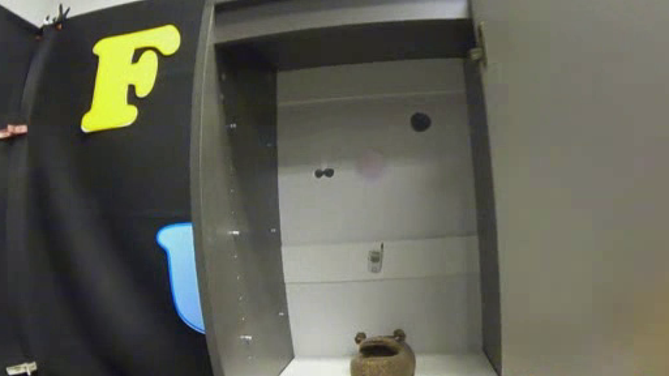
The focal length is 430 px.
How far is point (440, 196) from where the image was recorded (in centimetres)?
73.5

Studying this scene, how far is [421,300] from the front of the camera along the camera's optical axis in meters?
0.72

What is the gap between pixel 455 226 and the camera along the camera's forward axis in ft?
2.38

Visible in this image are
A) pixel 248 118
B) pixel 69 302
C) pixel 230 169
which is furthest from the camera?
pixel 69 302

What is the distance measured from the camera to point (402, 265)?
0.73 metres

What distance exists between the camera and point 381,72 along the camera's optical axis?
2.570 feet

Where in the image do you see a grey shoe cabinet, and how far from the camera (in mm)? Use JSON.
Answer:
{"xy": [352, 199], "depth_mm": 765}

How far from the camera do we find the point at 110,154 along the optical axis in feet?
3.40

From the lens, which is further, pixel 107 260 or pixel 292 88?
pixel 107 260

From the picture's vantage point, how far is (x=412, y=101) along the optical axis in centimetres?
76.5

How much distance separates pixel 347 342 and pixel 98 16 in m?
1.30

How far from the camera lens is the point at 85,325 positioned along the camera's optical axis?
0.94m

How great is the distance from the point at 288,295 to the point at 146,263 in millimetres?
446

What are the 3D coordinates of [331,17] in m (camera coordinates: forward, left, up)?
(0.529, 0.012, 0.259)

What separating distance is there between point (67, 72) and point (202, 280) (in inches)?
41.34

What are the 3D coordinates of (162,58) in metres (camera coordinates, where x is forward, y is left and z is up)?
(1.080, 0.492, 0.412)

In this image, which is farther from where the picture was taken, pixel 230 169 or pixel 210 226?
pixel 230 169

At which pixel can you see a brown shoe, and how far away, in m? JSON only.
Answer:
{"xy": [382, 371], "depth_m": 0.500}

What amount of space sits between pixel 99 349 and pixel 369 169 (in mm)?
883
